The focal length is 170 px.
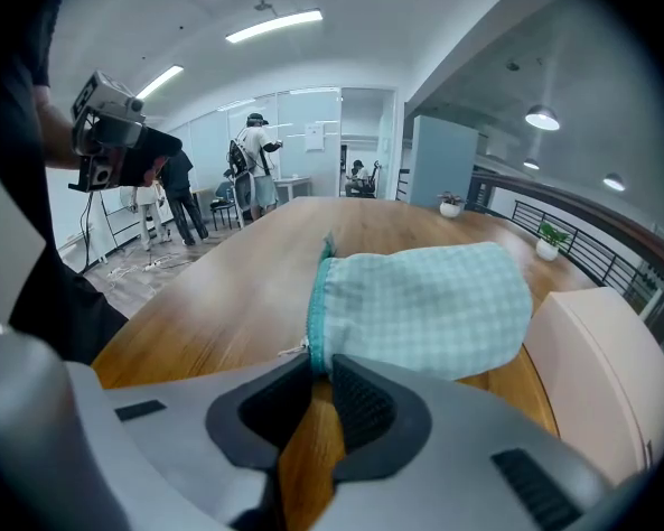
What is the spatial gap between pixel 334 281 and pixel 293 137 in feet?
10.914

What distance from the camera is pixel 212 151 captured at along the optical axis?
262.0cm

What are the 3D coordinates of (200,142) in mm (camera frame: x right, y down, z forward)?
(-2670, -2559, 2504)

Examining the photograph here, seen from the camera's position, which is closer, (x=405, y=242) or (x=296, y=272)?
(x=296, y=272)

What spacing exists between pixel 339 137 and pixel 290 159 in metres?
0.944

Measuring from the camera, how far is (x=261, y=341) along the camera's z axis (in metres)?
0.123

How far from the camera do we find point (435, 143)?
0.461 metres

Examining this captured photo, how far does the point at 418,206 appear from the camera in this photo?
0.568 meters

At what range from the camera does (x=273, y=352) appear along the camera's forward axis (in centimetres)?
11.5

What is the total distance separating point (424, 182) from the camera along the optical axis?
21.24 inches

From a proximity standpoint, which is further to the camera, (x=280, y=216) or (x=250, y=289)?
(x=280, y=216)

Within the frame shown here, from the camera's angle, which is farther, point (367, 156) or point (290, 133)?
point (367, 156)

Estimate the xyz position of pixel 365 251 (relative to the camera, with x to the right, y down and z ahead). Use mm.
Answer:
(51, -21, 255)

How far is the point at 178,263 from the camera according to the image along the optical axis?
1.699m

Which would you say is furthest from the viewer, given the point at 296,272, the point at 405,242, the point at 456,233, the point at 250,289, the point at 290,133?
the point at 290,133

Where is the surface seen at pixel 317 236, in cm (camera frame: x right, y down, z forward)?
(-2.6, -5.2, 30.2)

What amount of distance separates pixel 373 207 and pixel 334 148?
9.005 ft

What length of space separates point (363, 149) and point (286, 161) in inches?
119.21

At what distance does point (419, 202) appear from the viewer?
0.585 m

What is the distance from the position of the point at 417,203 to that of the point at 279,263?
587 mm

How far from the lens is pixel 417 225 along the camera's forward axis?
376 millimetres

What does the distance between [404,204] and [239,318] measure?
642 mm

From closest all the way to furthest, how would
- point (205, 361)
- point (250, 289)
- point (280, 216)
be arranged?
point (205, 361)
point (250, 289)
point (280, 216)
